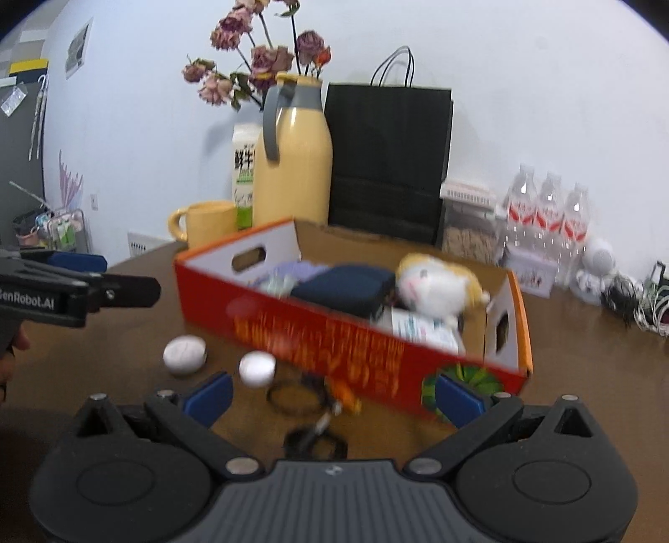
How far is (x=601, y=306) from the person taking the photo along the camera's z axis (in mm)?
472

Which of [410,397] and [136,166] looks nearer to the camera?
[410,397]

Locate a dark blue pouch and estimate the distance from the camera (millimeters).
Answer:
[347, 284], 257 millimeters

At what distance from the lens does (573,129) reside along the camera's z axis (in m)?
0.425

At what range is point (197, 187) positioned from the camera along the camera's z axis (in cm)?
88.2

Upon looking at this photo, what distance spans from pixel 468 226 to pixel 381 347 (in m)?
0.394

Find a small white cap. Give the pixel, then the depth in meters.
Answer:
(256,369), 0.248 meters

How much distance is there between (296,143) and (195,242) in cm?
23.9

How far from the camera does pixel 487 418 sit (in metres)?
0.073

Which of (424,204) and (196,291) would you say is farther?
(424,204)

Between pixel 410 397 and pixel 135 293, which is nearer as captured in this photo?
pixel 135 293

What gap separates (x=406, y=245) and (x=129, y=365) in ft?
1.173

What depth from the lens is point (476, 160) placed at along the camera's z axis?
1.818 ft

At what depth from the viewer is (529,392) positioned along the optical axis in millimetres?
255

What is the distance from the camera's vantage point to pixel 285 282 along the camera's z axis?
0.880 feet

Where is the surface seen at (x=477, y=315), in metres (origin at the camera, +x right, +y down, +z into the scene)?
(0.187, 0.018, 0.378)

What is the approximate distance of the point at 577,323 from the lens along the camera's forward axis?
0.395m

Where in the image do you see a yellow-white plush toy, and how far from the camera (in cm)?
(435, 284), 25.8 cm

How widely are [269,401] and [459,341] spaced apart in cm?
16.5

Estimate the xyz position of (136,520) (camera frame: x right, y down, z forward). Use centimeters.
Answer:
(-3.3, 3.7, 3.4)

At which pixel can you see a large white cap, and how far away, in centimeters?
(185, 354), 25.5 centimeters

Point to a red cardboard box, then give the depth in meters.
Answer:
(335, 334), 0.224 meters
